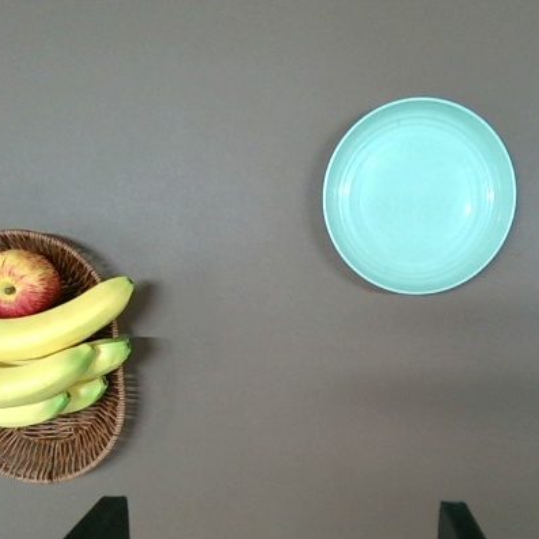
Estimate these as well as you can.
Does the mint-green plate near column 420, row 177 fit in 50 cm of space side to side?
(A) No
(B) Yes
B
